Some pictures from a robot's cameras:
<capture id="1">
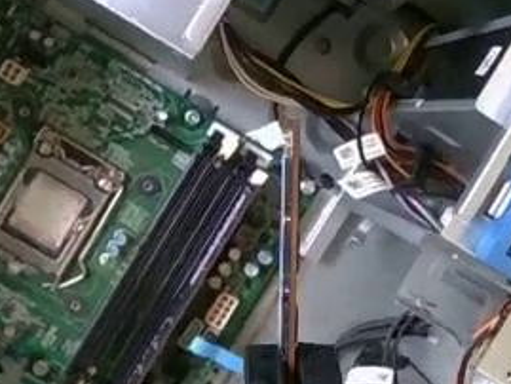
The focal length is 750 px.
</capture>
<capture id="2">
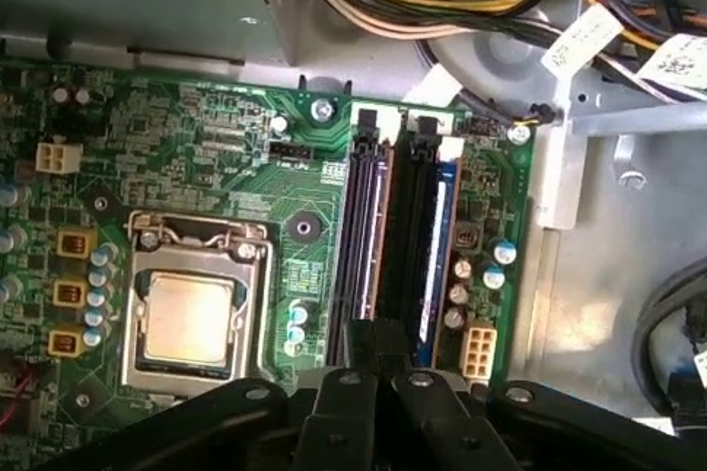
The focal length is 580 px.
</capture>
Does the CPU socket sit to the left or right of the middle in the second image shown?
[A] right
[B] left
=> B
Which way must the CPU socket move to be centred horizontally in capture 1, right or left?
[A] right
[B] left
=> A
